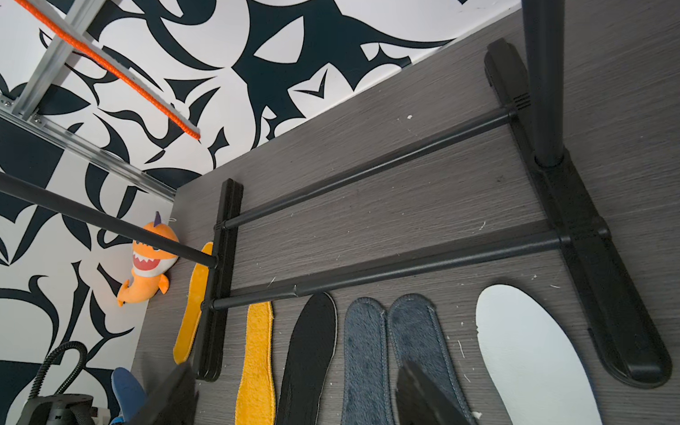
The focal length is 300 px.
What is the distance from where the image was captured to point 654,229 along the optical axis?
0.316m

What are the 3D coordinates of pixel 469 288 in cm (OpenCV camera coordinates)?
(14.6, 8.2, 37.6)

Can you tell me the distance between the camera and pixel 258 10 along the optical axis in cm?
48.5

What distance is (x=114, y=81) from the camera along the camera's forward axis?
0.570 metres

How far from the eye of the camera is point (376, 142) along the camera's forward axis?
1.733 ft

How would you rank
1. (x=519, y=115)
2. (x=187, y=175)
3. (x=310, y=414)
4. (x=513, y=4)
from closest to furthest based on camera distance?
(x=519, y=115) → (x=310, y=414) → (x=513, y=4) → (x=187, y=175)

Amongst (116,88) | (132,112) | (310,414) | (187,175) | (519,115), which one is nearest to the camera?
(519,115)

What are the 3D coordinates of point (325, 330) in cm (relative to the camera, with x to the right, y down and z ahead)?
(-2.5, 15.8, 44.3)

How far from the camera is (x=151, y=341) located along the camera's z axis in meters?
0.668

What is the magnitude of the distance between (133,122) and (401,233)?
0.665 m

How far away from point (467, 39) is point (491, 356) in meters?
0.434

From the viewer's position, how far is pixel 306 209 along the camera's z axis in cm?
56.0

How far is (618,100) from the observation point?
369 millimetres

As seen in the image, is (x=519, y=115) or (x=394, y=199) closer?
(x=519, y=115)

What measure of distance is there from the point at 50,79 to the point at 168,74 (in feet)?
0.757

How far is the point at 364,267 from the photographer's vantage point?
0.454 metres

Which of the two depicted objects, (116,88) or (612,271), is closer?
(612,271)

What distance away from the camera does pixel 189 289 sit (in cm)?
64.9

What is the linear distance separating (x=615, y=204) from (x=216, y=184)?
0.739m

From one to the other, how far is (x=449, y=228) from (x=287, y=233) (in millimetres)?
283

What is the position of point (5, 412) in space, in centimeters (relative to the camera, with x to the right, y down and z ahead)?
(-65.4, 36.7, 51.9)

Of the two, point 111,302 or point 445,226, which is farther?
point 111,302

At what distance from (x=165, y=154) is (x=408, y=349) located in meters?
0.739
